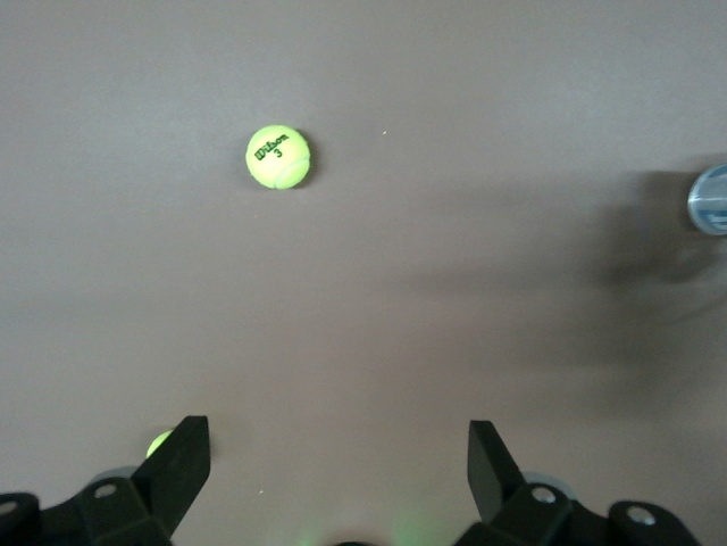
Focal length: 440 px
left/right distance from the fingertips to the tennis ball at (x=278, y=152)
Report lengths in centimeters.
left: 8.2
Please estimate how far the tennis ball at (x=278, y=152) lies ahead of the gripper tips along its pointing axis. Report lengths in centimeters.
31.1
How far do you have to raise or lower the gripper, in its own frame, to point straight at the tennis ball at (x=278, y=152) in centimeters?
up: 16.6
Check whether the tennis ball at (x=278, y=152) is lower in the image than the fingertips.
no
